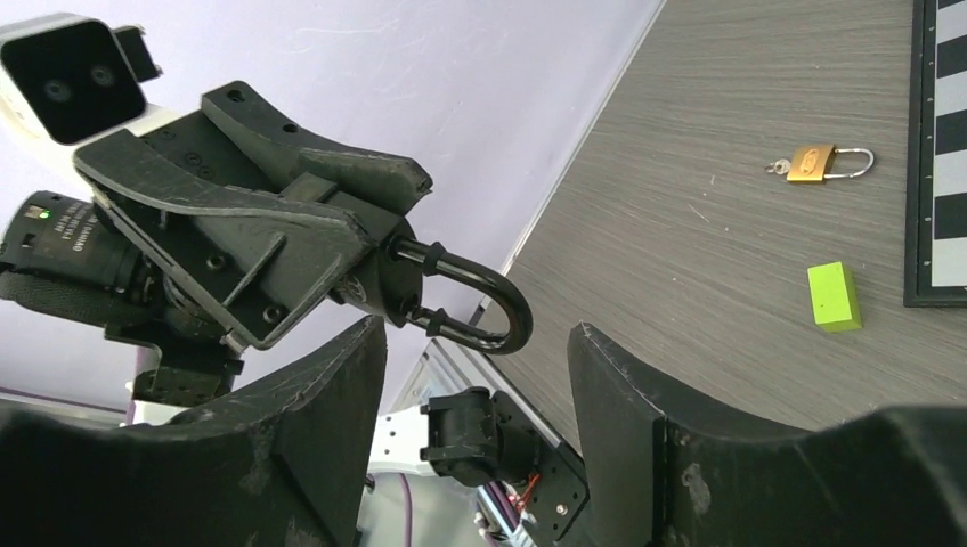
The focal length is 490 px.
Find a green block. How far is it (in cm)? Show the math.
Pixel: (830, 276)
Edge pixels: (827, 265), (840, 331)
Size in the image = √((840 - 827)² + (331 - 265)²) = 67 px
Physical size ≈ 5.3 cm
Depth = focal length · physical size / size in the image = 490 · 5.3 / 67 = 38.8 cm
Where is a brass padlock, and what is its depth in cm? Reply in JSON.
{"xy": [811, 165], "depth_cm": 44.8}
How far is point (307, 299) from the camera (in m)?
0.182
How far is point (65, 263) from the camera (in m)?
0.242
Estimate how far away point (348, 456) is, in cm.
10.3
